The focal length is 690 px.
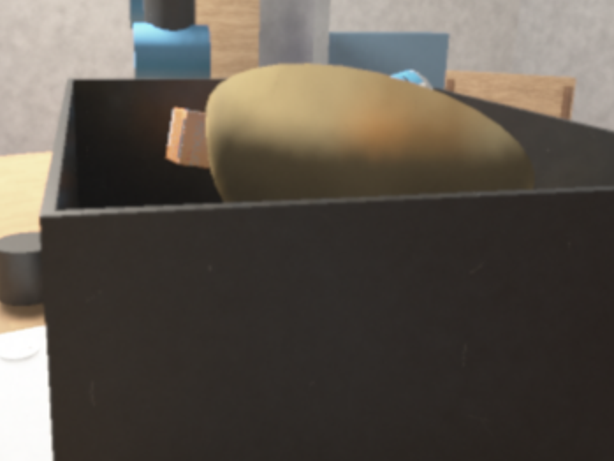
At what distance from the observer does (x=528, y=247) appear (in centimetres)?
26.2

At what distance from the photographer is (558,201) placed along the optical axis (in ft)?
0.85

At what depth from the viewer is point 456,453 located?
282 mm

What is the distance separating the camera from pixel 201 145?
51.4cm

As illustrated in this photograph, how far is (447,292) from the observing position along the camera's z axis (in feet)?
0.84

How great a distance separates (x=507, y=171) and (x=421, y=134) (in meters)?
0.06

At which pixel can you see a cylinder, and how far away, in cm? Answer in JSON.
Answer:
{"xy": [18, 270], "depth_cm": 53.0}

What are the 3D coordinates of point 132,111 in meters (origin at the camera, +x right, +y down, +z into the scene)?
(-0.151, -0.103, 0.586)

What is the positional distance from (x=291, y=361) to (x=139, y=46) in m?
0.58

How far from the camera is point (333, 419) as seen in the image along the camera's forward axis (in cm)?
25.9

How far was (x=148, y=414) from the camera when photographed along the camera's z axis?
0.775ft

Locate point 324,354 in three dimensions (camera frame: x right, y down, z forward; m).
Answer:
(0.006, 0.043, 0.250)

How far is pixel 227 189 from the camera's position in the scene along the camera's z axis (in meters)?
0.39

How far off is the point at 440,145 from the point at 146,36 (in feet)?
1.66
